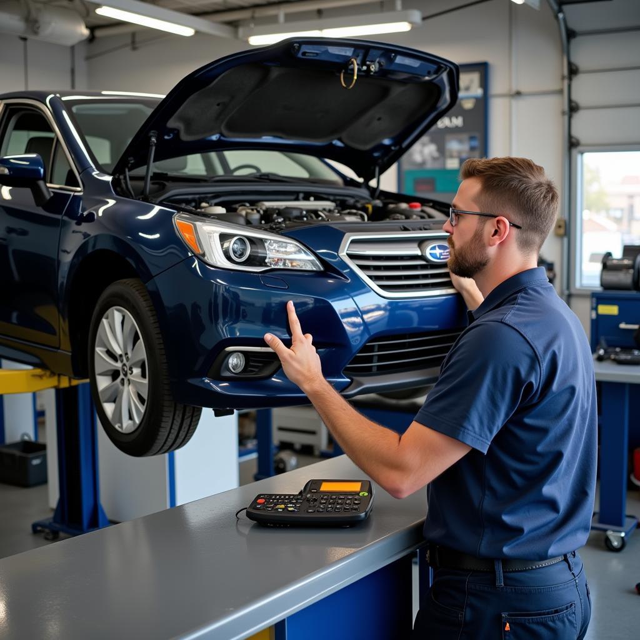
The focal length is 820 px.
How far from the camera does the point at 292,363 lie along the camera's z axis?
183 cm

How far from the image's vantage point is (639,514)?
206 inches

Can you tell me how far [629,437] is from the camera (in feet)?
18.9

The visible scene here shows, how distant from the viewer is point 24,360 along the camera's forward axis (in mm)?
3123

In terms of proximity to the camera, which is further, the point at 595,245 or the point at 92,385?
the point at 595,245

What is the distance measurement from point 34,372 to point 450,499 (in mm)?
1899

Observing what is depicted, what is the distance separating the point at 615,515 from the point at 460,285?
2.59m

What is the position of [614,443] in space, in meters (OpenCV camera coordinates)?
(1.66, 0.70, 4.64)

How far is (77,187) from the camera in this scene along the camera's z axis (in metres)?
2.81

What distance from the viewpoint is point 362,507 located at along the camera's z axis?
1.80 meters

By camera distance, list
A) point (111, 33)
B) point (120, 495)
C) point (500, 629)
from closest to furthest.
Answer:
point (500, 629)
point (120, 495)
point (111, 33)

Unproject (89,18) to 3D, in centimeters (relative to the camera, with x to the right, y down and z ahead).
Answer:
(-306, -400, 1093)

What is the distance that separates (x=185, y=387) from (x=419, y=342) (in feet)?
2.66

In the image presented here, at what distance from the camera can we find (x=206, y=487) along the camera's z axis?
477cm

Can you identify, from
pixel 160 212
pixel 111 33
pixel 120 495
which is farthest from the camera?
pixel 111 33

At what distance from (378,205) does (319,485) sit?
1.70 metres

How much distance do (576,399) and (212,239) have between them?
3.69ft

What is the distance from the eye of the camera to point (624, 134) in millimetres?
7973

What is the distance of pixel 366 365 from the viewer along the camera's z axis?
101 inches

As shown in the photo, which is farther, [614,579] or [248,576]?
[614,579]

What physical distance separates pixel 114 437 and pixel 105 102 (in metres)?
1.34

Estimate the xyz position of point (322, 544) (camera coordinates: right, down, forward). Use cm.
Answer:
(1, 45, 167)
